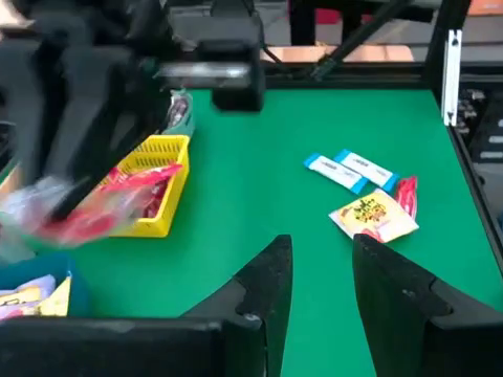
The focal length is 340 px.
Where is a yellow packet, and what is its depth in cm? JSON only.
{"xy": [373, 216], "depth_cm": 42.4}
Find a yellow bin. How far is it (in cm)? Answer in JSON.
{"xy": [161, 151], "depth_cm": 50.1}
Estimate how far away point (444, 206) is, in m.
0.45
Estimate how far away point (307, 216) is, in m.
0.45
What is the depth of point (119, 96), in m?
0.16
